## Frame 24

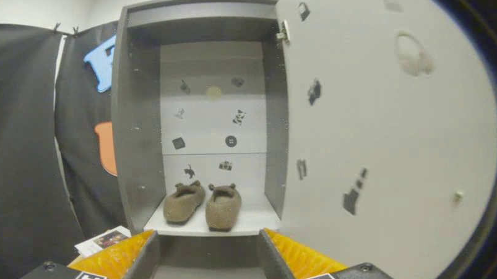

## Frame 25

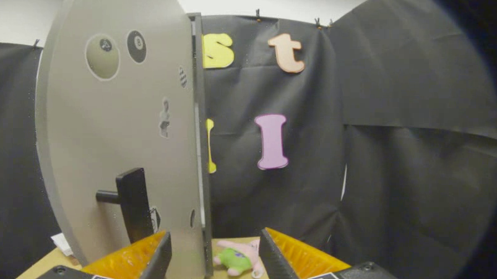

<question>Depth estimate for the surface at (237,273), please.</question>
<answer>approximately 22.2 inches</answer>
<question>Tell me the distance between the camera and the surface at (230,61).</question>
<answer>approximately 40.8 inches</answer>
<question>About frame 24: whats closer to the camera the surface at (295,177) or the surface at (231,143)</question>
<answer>the surface at (295,177)</answer>
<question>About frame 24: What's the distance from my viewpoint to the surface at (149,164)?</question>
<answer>approximately 20.2 inches</answer>
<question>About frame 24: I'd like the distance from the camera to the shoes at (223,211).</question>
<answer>approximately 16.8 inches</answer>
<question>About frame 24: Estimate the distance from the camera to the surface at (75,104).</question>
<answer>approximately 31.8 inches</answer>
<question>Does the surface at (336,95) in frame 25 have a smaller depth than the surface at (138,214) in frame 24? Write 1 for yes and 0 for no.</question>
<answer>0</answer>
